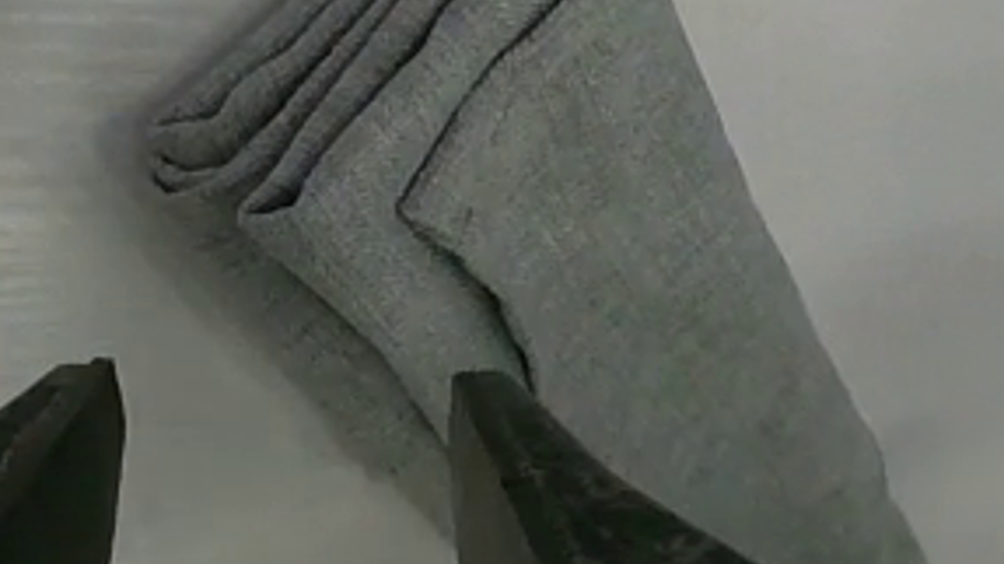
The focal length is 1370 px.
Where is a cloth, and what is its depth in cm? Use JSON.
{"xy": [460, 162], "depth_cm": 20.4}
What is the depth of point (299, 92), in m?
0.202
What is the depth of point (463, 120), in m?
0.204
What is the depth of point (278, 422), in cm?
24.3
